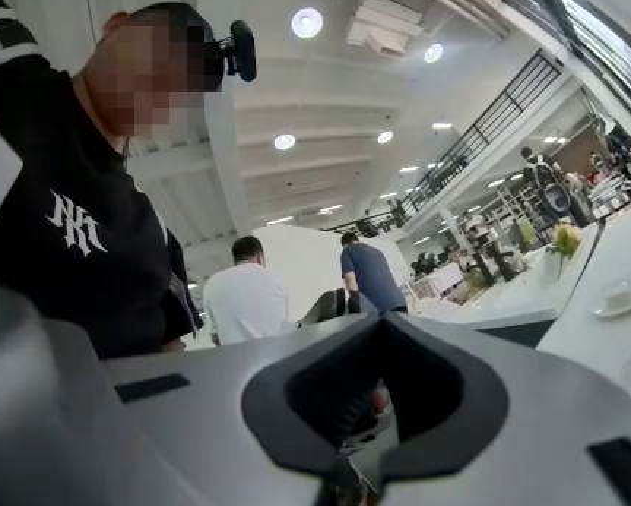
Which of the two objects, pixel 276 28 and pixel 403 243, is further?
pixel 403 243

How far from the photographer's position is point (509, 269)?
0.733 meters

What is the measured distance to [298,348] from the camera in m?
0.082

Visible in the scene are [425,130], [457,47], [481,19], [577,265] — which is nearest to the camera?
[577,265]

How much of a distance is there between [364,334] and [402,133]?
7.122 metres

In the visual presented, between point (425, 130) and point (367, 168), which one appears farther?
point (367, 168)

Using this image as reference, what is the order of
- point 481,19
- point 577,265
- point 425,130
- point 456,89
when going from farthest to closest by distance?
point 425,130 → point 456,89 → point 481,19 → point 577,265

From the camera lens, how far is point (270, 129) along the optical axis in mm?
4866

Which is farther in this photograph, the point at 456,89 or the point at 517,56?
the point at 456,89

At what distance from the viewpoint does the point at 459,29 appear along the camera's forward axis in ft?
8.741

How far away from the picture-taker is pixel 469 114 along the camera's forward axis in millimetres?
4047

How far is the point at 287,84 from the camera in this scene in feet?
12.481

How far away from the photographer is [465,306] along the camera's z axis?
2.549 feet

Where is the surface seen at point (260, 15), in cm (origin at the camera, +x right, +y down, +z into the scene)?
(-118.8, -357.5, 235.7)

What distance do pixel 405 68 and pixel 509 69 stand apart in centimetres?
267.2

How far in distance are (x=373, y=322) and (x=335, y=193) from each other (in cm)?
810.7

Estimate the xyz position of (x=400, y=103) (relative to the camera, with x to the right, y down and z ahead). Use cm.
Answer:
(224.1, -423.8, 496.3)

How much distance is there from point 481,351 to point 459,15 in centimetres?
625.7

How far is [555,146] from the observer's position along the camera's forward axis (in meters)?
3.132

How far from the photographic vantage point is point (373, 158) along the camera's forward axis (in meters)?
6.928

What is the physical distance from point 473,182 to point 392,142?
9.526 feet

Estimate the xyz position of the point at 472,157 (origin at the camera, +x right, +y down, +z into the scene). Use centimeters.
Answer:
(425.0, -256.1, 461.2)

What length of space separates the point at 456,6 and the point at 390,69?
208.6 cm
